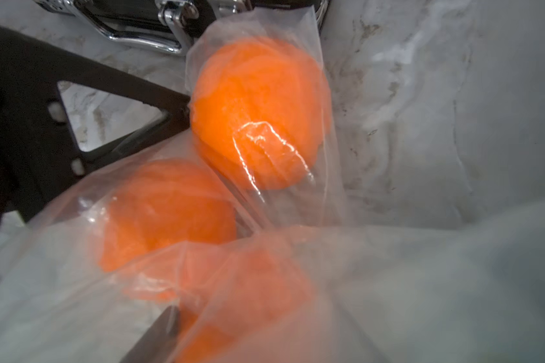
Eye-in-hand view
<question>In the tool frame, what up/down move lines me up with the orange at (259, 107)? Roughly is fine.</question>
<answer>7 centimeters up.</answer>
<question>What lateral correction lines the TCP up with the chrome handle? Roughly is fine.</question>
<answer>10 centimeters to the left.</answer>
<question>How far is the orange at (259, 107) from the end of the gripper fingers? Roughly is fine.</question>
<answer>9 centimeters.</answer>
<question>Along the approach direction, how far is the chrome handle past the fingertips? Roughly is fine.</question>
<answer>17 centimeters.</answer>
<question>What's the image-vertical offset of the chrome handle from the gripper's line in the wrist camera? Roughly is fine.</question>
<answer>11 centimeters up.</answer>
